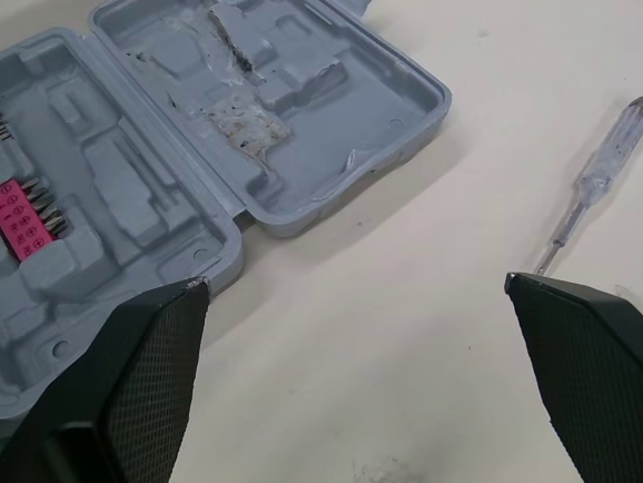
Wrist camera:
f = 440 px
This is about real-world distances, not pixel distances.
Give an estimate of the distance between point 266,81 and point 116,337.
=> 0.212 meters.
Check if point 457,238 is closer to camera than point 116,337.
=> No.
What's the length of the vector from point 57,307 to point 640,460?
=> 0.207 meters.
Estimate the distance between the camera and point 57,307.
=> 0.190 meters.
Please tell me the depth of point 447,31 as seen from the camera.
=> 0.290 meters.
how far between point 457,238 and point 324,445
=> 0.111 meters.
